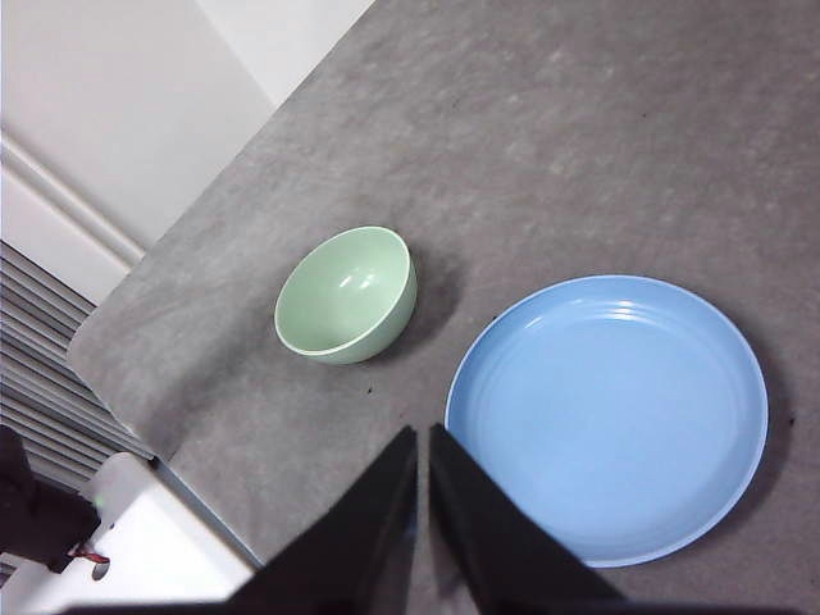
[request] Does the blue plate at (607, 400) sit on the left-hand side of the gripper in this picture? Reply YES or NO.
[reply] NO
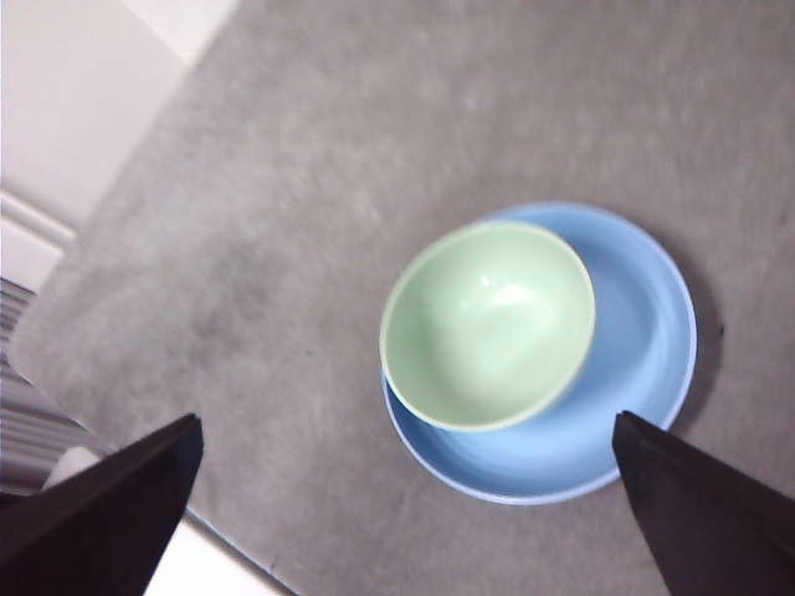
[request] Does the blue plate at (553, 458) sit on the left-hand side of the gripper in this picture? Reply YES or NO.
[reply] NO
